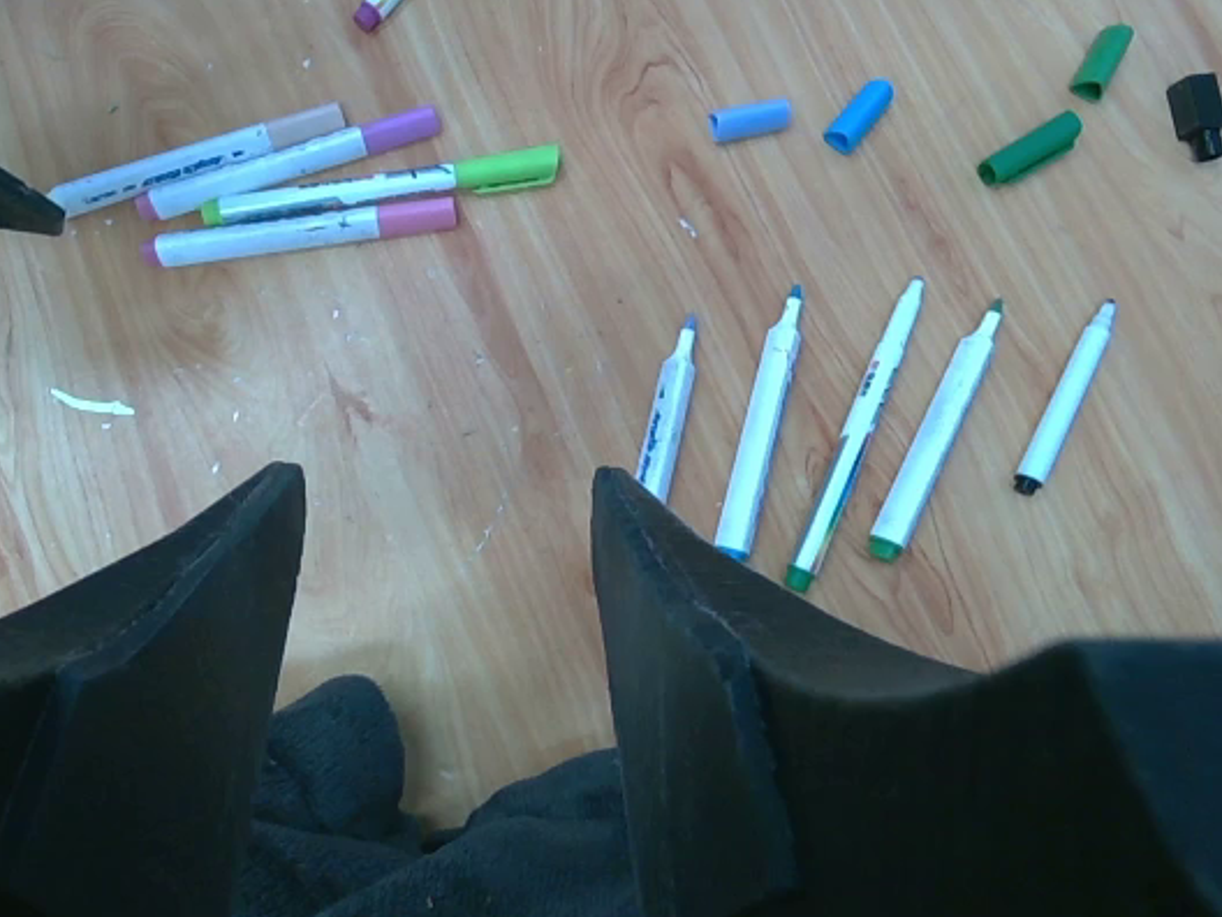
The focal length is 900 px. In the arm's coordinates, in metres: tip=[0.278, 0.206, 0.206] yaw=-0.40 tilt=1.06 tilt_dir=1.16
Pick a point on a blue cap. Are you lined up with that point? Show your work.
Blue cap: pixel (852, 123)
Going straight down, the gripper lands at: (452, 524)
Gap right in the image ≈ 0.157 m
Gap up in the image ≈ 0.155 m
Image right, in the arm's axes = (cos(yaw), sin(yaw)) = (cos(-0.40), sin(-0.40)) = (0.921, -0.389)
Image up, in the arm's axes = (-sin(yaw), cos(yaw)) = (0.389, 0.921)
Move = gap right * image right + gap up * image up = 0.157 * (0.921, -0.389) + 0.155 * (0.389, 0.921) = (0.205, 0.082) m
Target = tip + move = (0.278, 0.206) + (0.205, 0.082) = (0.483, 0.288) m
Length of the move = sqrt(0.205^2 + 0.082^2) = 0.221 m
Lined up (within 0.02 m)? 0.221 >= 0.02, so no
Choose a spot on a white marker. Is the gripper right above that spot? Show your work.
White marker: pixel (1075, 383)
Going straight down, the gripper lands at: (452, 524)
Gap right in the image ≈ 0.235 m
Gap up in the image ≈ 0.053 m
Image right, in the arm's axes = (cos(yaw), sin(yaw)) = (cos(-0.40), sin(-0.40)) = (0.921, -0.389)
Image up, in the arm's axes = (-sin(yaw), cos(yaw)) = (0.389, 0.921)
Move = gap right * image right + gap up * image up = 0.235 * (0.921, -0.389) + 0.053 * (0.389, 0.921) = (0.237, -0.043) m
Target = tip + move = (0.278, 0.206) + (0.237, -0.043) = (0.515, 0.163) m
Length of the move = sqrt(0.237^2 + (-0.043)^2) = 0.241 m
Lined up (within 0.02 m)? 0.241 >= 0.02, so no
